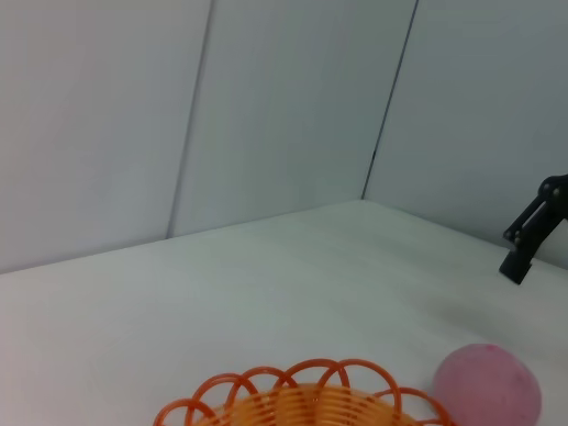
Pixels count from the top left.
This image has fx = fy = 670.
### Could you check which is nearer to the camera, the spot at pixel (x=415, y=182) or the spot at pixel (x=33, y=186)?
The spot at pixel (x=33, y=186)

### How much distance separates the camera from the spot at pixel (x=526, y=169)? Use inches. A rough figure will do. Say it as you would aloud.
Thirty-three inches

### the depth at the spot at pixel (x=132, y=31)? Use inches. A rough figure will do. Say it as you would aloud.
Twenty inches

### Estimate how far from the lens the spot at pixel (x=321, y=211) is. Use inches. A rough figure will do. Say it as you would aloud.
Thirty-three inches

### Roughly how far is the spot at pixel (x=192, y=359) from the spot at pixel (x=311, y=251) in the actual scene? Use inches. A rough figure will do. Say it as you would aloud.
Eleven inches

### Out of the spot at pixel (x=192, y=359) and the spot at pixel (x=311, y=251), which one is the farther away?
The spot at pixel (x=311, y=251)

